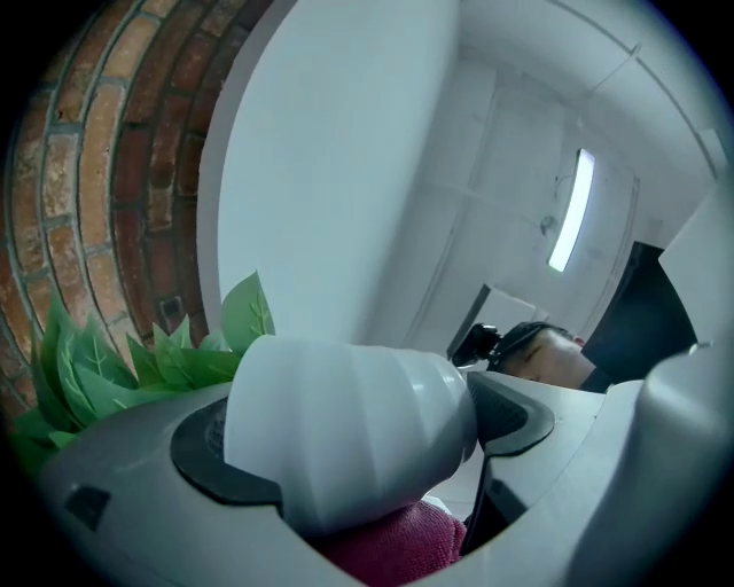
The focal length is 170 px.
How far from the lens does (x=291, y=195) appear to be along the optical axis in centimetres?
30.5

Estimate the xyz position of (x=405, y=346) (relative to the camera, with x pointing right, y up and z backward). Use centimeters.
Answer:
(43.4, -71.1, -219.9)

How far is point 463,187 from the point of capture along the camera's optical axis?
4.723 feet

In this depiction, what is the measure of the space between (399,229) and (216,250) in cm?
149.8

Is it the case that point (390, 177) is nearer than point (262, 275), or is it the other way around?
point (262, 275)

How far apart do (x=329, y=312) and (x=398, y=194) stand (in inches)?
34.11

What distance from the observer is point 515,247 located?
59.36 inches

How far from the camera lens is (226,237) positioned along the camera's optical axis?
214mm

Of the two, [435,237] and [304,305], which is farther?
[435,237]

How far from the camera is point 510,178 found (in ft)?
4.150

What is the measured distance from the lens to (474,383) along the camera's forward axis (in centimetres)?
7.1

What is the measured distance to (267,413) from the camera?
4.7 cm

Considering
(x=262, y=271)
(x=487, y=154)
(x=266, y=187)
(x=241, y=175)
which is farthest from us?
(x=487, y=154)

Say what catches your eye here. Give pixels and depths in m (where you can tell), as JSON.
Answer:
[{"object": "pot", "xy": [343, 424], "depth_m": 0.050}, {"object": "cloth", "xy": [395, 552]}]

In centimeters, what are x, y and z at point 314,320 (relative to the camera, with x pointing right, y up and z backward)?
(-22.5, -10.9, -65.7)

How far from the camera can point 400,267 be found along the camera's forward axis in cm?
188.9

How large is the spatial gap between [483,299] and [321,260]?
1510mm

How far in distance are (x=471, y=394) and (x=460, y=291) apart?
196.6 centimetres
